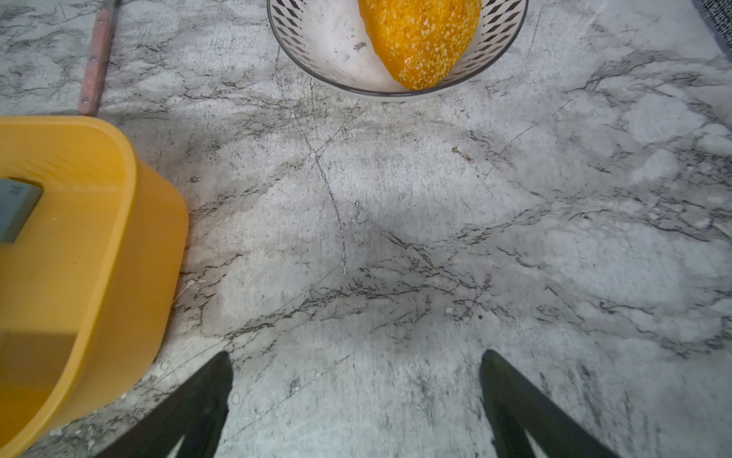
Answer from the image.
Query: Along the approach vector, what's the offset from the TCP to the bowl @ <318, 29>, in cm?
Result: 22.8 cm.
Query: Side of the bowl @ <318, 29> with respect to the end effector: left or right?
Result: Left.
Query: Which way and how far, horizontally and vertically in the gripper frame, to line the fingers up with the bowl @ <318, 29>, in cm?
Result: Left 3.8 cm, then up 13.2 cm.
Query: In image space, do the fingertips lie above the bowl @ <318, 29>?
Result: No.
